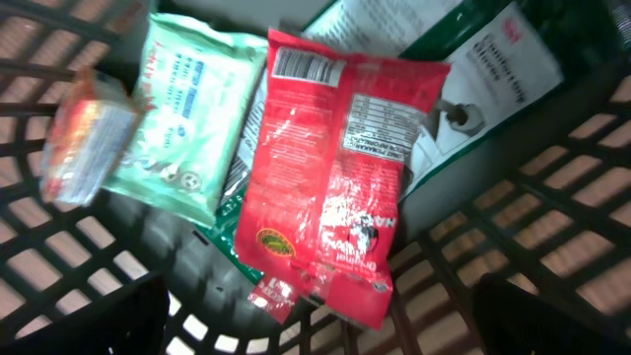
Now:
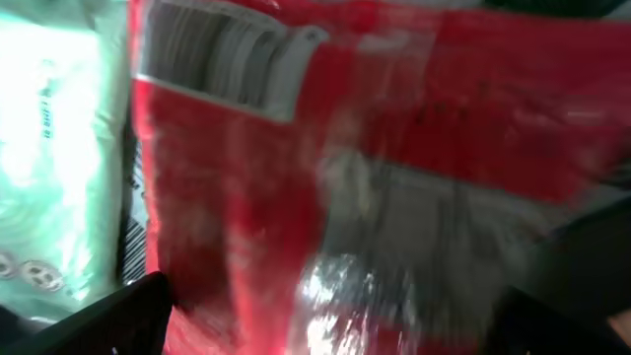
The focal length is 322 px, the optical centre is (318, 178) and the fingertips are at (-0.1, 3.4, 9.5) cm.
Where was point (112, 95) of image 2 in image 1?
[251, 87]
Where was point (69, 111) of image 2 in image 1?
[232, 93]
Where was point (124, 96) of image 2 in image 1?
[254, 89]
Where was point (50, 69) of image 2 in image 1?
[231, 76]
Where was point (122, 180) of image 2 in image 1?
[240, 131]
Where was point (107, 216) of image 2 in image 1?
[230, 150]
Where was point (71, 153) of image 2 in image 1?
[227, 113]
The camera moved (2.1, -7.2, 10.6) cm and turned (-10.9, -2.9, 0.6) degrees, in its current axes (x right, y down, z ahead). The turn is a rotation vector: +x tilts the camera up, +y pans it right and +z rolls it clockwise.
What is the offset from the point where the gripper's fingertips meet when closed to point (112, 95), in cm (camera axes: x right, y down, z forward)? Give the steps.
Match in image 1: (251, 87)
Lens distortion: small
Without the rotation = (251, 87) rotated by (10.9, 2.9, -0.6) degrees = (262, 18)
Shift in x = 262 - 112 = 150 px
Pixels from centre = 262 - 318 = -56 px
Depth = (focal length × move right - pixels from centre × move ahead) / shift = (322 × 2.1 - (-56) × 10.6) / 150 = (676.2 - (-593.6)) / 150 = 1269.8 / 150 = 8.5 cm
Right of the camera = (x - centre x) × depth / focal length = (112 - 318) × 8.5 / 322 = -5.4 cm
Down from the camera = (y - centre y) × depth / focal length = (95 - 178) × 8.5 / 322 = -2.2 cm
From the fingertips = (right, down, depth) - fingertips = (-5.4, -2.2, 8.5) - (-0.1, 3.4, 9.5) = (-5.3, -5.6, -1.0) cm
Would closing now pinch that exact spot? no
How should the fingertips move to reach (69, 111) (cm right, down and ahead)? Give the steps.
Match in image 1: (232, 93)
Lens distortion: small
Without the rotation = (232, 93) rotated by (10.9, 2.9, -0.6) degrees = (243, 26)
Shift in x = 243 - 69 = 174 px
Pixels from centre = 243 - 318 = -75 px
Depth = (focal length × move right - pixels from centre × move ahead) / shift = (322 × 2.1 - (-75) × 10.6) / 174 = (676.2 - (-795)) / 174 = 1471.2 / 174 = 8.5 cm
Right of the camera = (x - centre x) × depth / focal length = (69 - 318) × 8.5 / 322 = -6.6 cm
Down from the camera = (y - centre y) × depth / focal length = (111 - 178) × 8.5 / 322 = -1.8 cm
From the fingertips = (right, down, depth) - fingertips = (-6.6, -1.8, 8.5) - (-0.1, 3.4, 9.5) = (-6.5, -5.2, -1.0) cm
Would closing now pinch that exact spot? no
